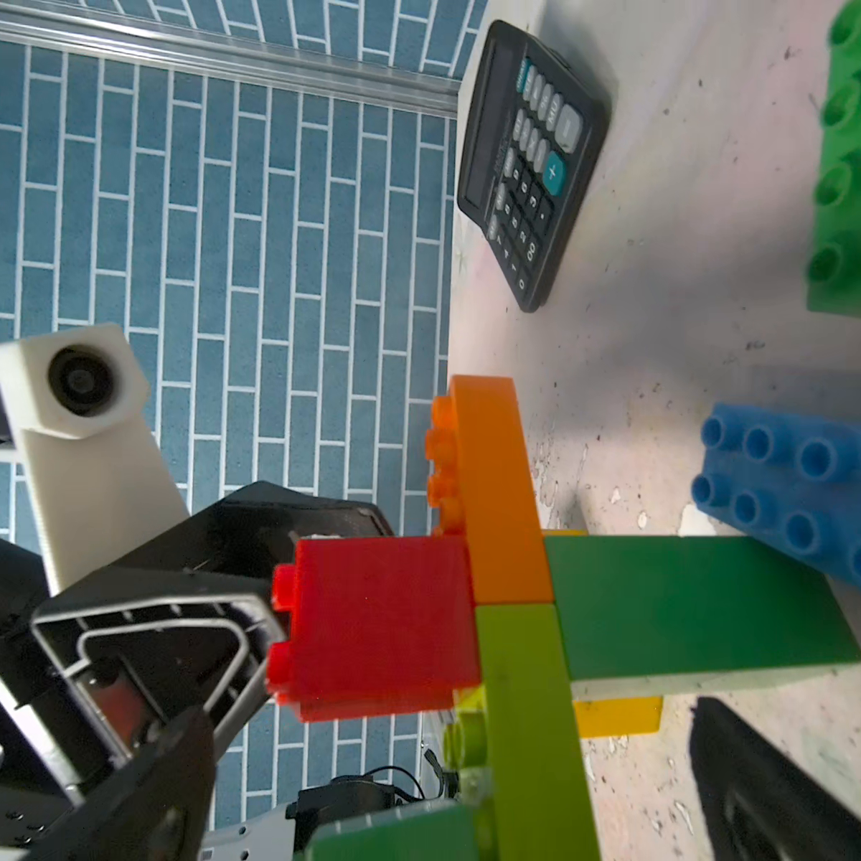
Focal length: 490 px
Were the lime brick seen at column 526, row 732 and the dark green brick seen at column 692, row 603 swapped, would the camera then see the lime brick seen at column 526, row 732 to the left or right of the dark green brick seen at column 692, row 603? Right.
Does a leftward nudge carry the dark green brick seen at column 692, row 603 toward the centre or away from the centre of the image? Toward the centre.
